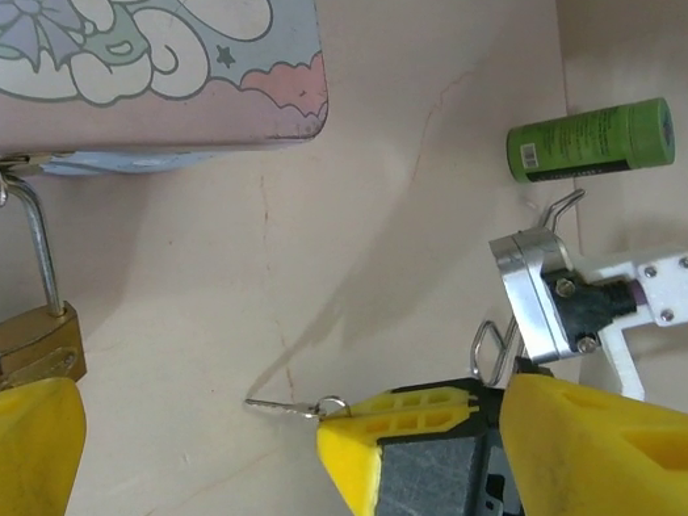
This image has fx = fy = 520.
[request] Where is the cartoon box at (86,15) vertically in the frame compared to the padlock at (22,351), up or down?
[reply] up
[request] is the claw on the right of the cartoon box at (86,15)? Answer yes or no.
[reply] yes
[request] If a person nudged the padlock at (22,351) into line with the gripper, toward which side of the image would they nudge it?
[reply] right
